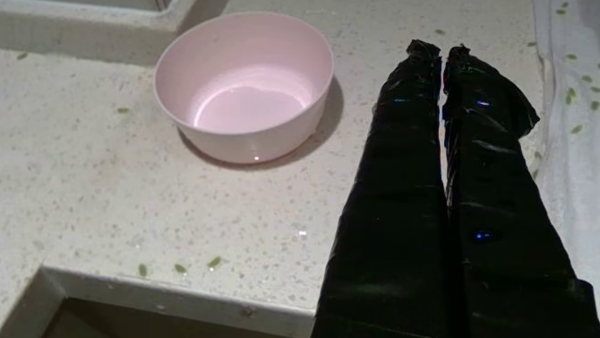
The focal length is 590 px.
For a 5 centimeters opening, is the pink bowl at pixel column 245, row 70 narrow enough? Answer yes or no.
No.
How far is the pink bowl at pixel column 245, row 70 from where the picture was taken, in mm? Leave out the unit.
440
